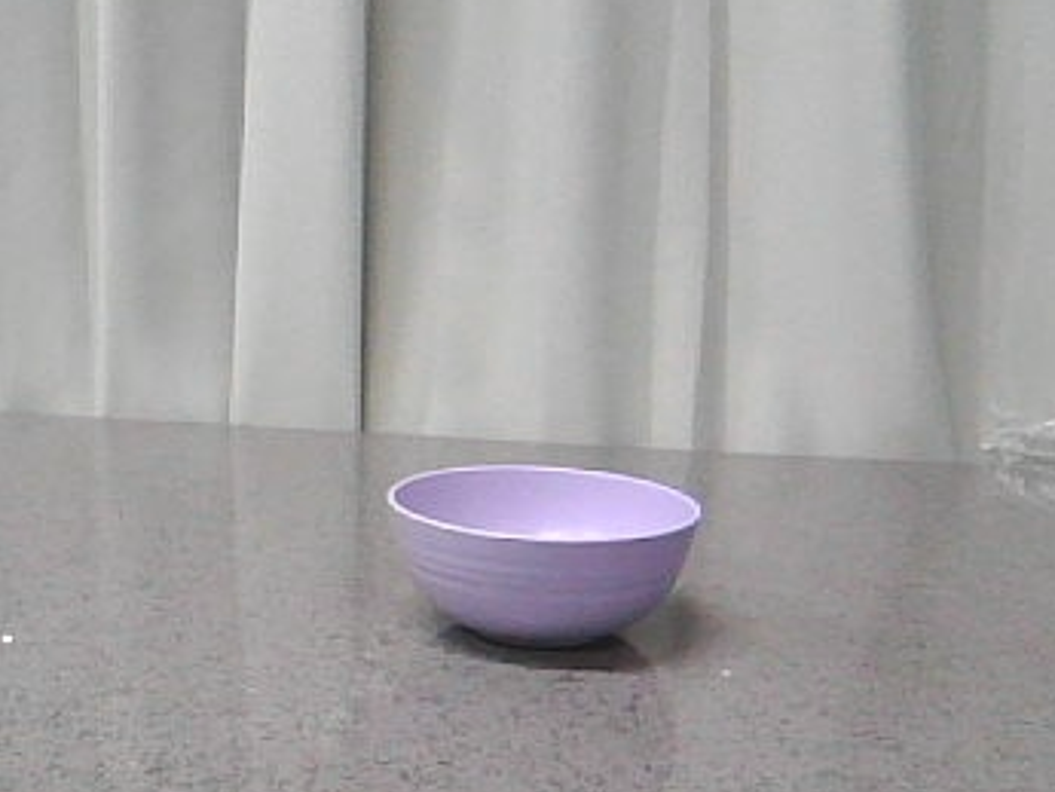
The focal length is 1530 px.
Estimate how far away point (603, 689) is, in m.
0.596
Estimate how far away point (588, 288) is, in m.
1.057
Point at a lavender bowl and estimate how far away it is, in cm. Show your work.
Location: (536, 555)
Edges: (408, 556), (683, 556)
Span in pixels = 683 - 408 = 275 px
Physical span ~ 11.1 cm
Distance from the camera = focal length * physical span / span in pixels = 1530 * 11.1 / 275 = 61.8 cm
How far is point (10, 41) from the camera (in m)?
1.043
